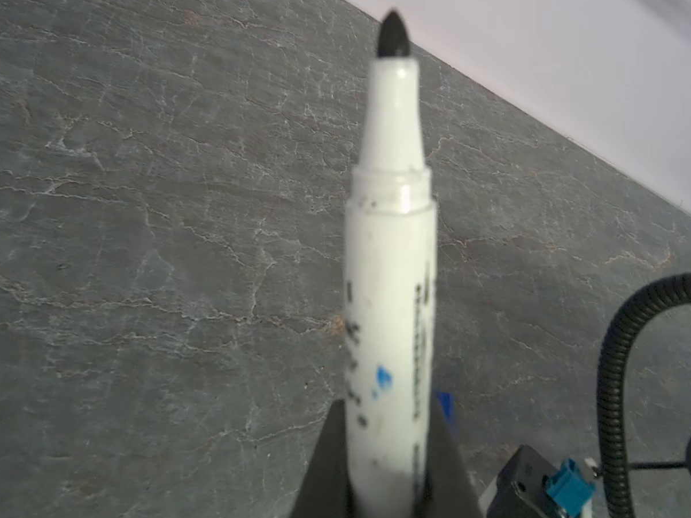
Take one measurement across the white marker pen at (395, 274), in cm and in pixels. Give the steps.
Actual span ≈ 1.3 cm
Endpoints: (344, 274), (435, 275)
Span in pixels = √((435 − 344)² + (275 − 274)²) = 91 px
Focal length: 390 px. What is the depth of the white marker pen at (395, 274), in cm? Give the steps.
Depth = focal length × actual span / span in pixels = 390 × 1.3 / 91 = 5.6 cm
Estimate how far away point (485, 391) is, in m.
0.308
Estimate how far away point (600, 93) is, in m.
0.546
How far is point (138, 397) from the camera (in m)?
0.208
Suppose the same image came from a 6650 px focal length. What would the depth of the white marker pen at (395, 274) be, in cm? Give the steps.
Depth = focal length × actual span / span in pixels = 6650 × 1.3 / 91 = 95.0 cm
